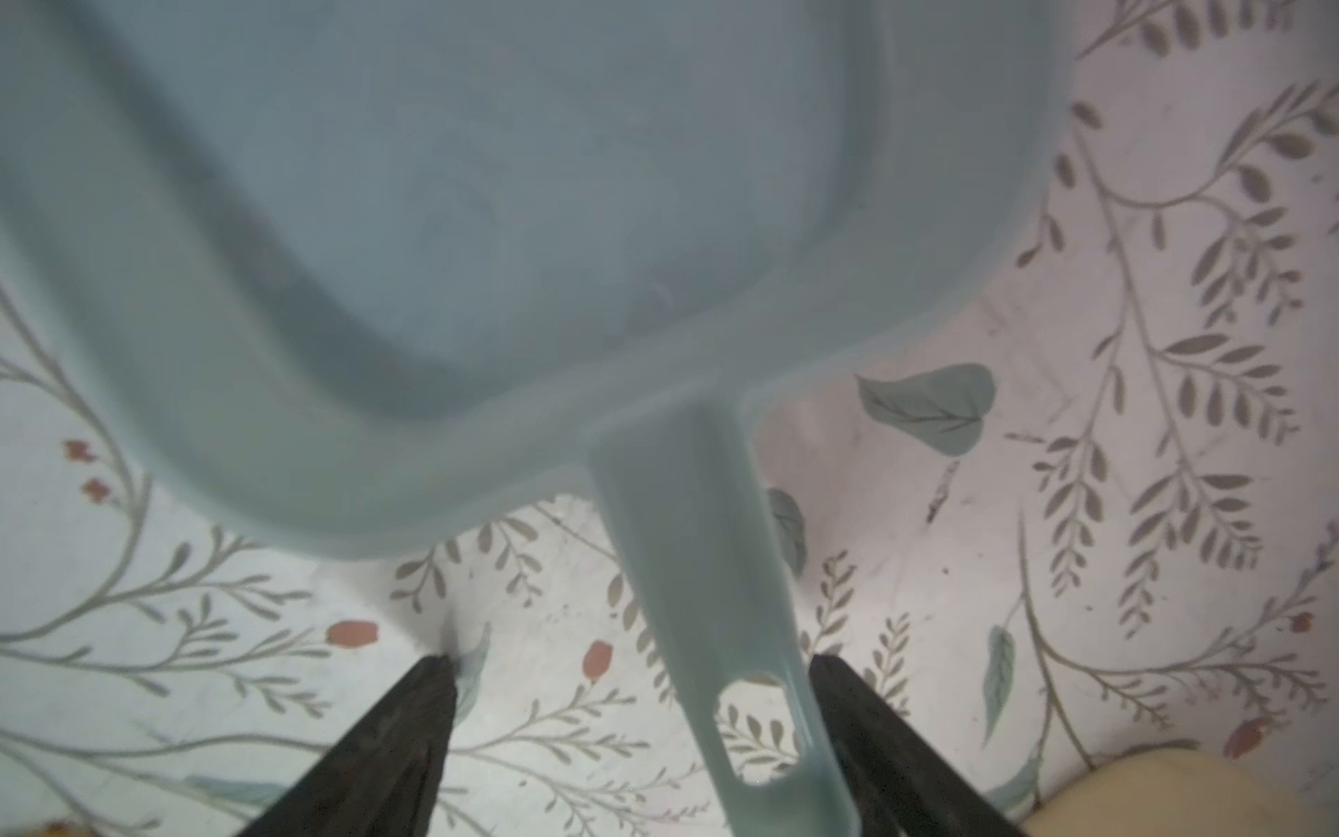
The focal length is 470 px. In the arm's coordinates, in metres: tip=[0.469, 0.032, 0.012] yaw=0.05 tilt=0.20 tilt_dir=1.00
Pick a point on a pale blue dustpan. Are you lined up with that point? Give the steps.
Pale blue dustpan: at (429, 263)
Where the gripper would land: (619, 645)
Error right in the picture ~ -0.030 m
Error up in the picture ~ 0.076 m
Picture right, in the arm's axes = (cos(yaw), sin(yaw)) = (cos(0.05), sin(0.05)) = (0.999, 0.050)
Picture up, in the arm's axes = (-sin(yaw), cos(yaw)) = (-0.050, 0.999)
Move = error right * picture right + error up * picture up = -0.030 * (0.999, 0.050) + 0.076 * (-0.050, 0.999) = (-0.034, 0.074) m
New position = tip + move = (0.469, 0.032) + (-0.034, 0.074) = (0.435, 0.106) m
Length of the move = sqrt((-0.034)**2 + 0.074**2) = 0.081 m
Lined up (within 0.02 m)? 0.081 >= 0.02, so no
